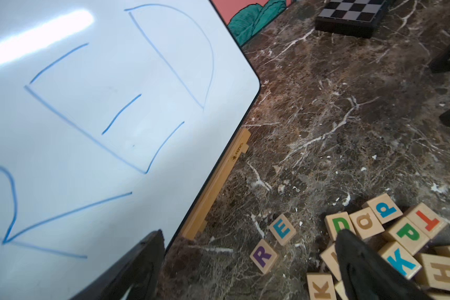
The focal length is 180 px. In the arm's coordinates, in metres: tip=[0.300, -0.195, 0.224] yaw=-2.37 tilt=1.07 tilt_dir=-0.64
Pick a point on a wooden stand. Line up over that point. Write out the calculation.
Wooden stand: at (194, 225)
Where the gripper would land: (287, 252)
Error right in the picture ~ -0.129 m
Error up in the picture ~ 0.034 m
Picture right, in the arm's axes = (cos(yaw), sin(yaw)) = (cos(-2.37), sin(-2.37)) = (-0.717, -0.697)
Picture up, in the arm's axes = (-sin(yaw), cos(yaw)) = (0.697, -0.717)
Move = error right * picture right + error up * picture up = -0.129 * (-0.717, -0.697) + 0.034 * (0.697, -0.717) = (0.116, 0.066) m
Target = tip + move = (0.300, -0.195) + (0.116, 0.066) = (0.416, -0.129) m
Length of the move = sqrt(0.116**2 + 0.066**2) = 0.133 m
Already lined up (within 0.02 m)? 0.133 >= 0.02, so no
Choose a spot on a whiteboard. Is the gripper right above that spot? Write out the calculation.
Whiteboard: at (130, 89)
Where the gripper would land: (287, 252)
Error right in the picture ~ -0.149 m
Error up in the picture ~ 0.156 m
Picture right, in the arm's axes = (cos(yaw), sin(yaw)) = (cos(-2.37), sin(-2.37)) = (-0.717, -0.697)
Picture up, in the arm's axes = (-sin(yaw), cos(yaw)) = (0.697, -0.717)
Move = error right * picture right + error up * picture up = -0.149 * (-0.717, -0.697) + 0.156 * (0.697, -0.717) = (0.216, -0.008) m
Target = tip + move = (0.300, -0.195) + (0.216, -0.008) = (0.516, -0.203) m
Length of the move = sqrt(0.216**2 + (-0.008)**2) = 0.216 m
Lined up (within 0.02 m)? 0.216 >= 0.02, so no
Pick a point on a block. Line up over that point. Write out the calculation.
Block: at (281, 228)
Where the gripper would land: (287, 252)
Error right in the picture ~ -0.002 m
Error up in the picture ~ 0.027 m
Picture right, in the arm's axes = (cos(yaw), sin(yaw)) = (cos(-2.37), sin(-2.37)) = (-0.717, -0.697)
Picture up, in the arm's axes = (-sin(yaw), cos(yaw)) = (0.697, -0.717)
Move = error right * picture right + error up * picture up = -0.002 * (-0.717, -0.697) + 0.027 * (0.697, -0.717) = (0.020, -0.018) m
Target = tip + move = (0.300, -0.195) + (0.020, -0.018) = (0.320, -0.213) m
Length of the move = sqrt(0.020**2 + (-0.018)**2) = 0.027 m
Already lined up (within 0.02 m)? 0.027 >= 0.02, so no
